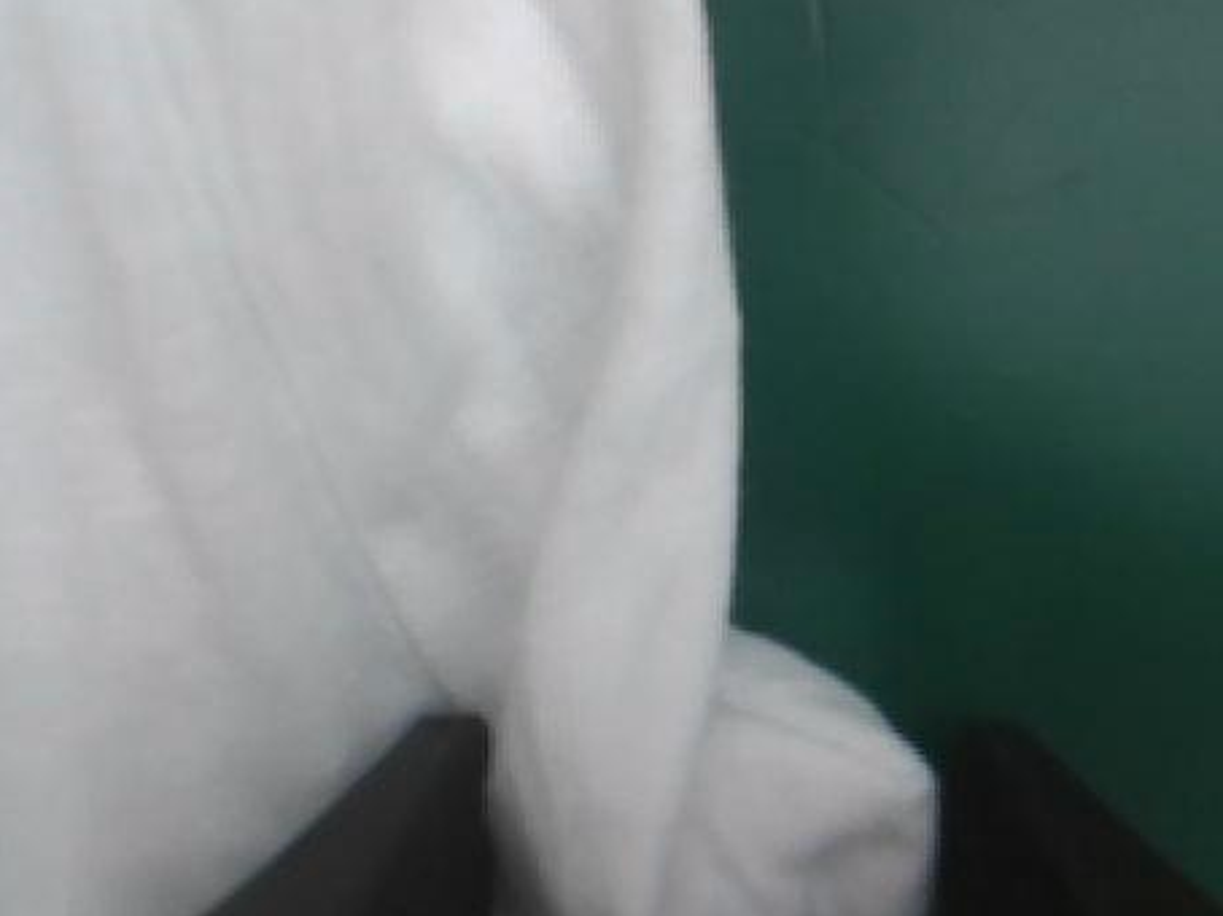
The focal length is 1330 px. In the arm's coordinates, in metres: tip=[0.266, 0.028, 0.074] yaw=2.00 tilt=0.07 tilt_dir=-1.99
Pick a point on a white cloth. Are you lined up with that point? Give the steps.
White cloth: pixel (292, 319)
Going straight down, the gripper lands at: (720, 820)
Gap right in the image ~ -0.036 m
Gap up in the image ~ 0.045 m
Image right, in the arm's axes = (cos(yaw), sin(yaw)) = (cos(2.00), sin(2.00)) = (-0.416, 0.909)
Image up, in the arm's axes = (-sin(yaw), cos(yaw)) = (-0.909, -0.416)
Move = gap right * image right + gap up * image up = -0.036 * (-0.416, 0.909) + 0.045 * (-0.909, -0.416) = (-0.026, -0.051) m
Target = tip + move = (0.266, 0.028) + (-0.026, -0.051) = (0.240, -0.023) m
Length of the move = sqrt((-0.026)**2 + (-0.051)**2) = 0.057 m
Lined up (within 0.02 m)? 0.057 >= 0.02, so no
